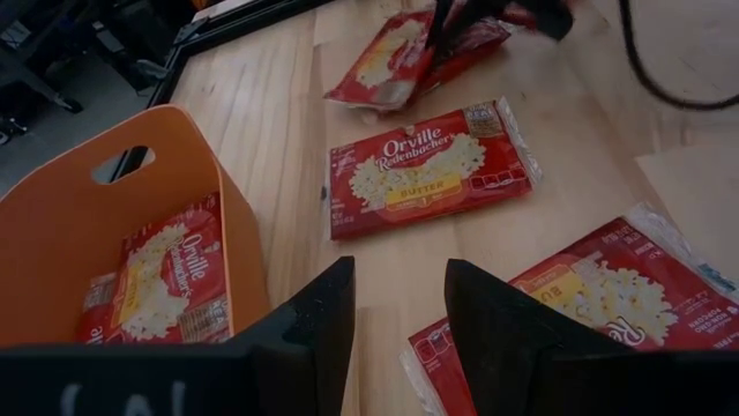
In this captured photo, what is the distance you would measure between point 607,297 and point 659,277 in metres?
0.028

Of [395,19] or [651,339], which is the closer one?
[651,339]

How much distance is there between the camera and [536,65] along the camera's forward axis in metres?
0.351

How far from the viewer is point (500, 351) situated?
0.072 meters

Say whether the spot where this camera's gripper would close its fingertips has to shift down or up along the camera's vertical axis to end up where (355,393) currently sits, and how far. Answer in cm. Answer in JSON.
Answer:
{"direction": "down", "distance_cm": 9.3}

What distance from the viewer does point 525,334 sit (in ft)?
0.208

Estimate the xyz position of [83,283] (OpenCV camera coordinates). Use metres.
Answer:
(-0.257, 0.064, 0.329)

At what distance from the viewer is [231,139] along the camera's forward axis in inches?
17.53

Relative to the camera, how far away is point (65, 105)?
9.480ft

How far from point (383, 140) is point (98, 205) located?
26.4cm

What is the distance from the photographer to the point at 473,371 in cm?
8.5

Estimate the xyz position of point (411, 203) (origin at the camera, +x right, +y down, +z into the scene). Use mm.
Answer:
(30, -6, 287)

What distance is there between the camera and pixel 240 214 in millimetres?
298

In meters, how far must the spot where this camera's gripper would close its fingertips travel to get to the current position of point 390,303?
0.157

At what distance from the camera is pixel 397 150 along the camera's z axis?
0.321 m

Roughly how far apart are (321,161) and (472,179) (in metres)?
0.156

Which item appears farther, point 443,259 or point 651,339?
point 443,259

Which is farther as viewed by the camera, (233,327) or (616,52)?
(616,52)

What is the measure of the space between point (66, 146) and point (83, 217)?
297.9cm

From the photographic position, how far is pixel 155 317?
0.287 metres

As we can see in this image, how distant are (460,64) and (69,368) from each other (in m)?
0.394

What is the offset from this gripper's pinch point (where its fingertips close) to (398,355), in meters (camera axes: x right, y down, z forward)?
(0.007, 0.071, 0.126)

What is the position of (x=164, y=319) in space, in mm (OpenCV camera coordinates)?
(-158, 82, 282)

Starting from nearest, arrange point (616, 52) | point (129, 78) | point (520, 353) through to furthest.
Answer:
point (520, 353)
point (616, 52)
point (129, 78)

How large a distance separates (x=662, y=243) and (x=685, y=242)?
1.4 cm

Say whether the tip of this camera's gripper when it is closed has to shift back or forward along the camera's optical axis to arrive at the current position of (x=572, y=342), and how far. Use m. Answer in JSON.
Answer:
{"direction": "back", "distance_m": 0.050}

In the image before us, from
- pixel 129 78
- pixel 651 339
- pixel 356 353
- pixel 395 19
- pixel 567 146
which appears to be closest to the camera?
pixel 651 339
